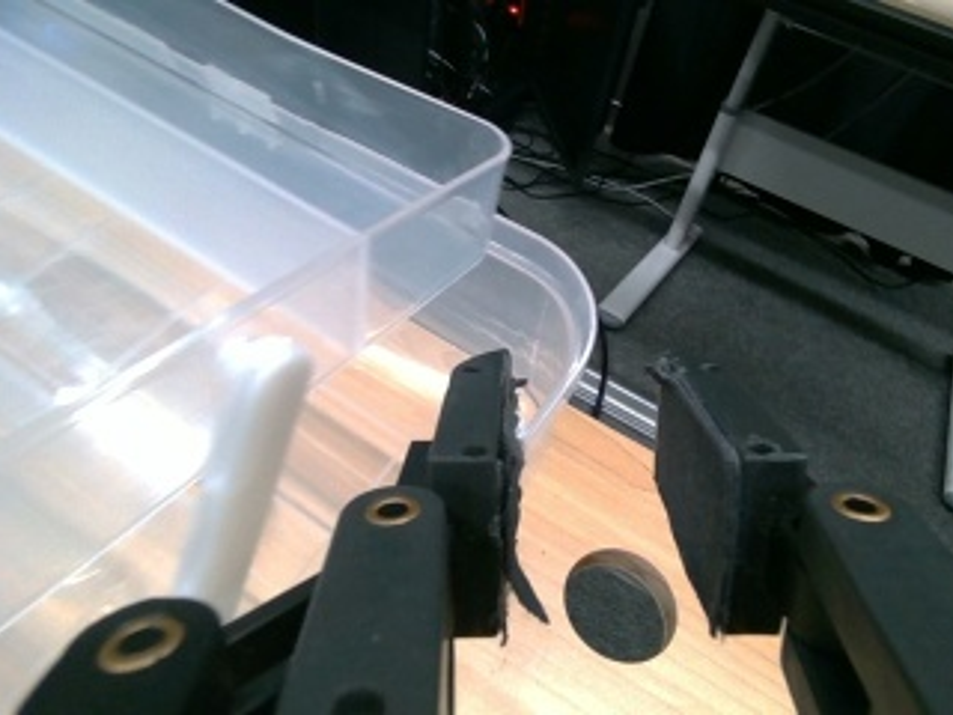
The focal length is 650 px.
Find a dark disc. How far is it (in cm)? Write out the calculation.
Position in the image: (617, 606)
Opposite edges: (577, 563), (664, 649)
Apparent size = √((664 - 577)² + (649 - 563)²) = 122 px
True size ≈ 4.9 cm
Distance from the camera = focal length × true size / apparent size = 650 × 4.9 / 122 = 26.1 cm
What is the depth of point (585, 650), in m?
0.26
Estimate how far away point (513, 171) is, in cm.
177.6
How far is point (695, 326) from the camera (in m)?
1.45
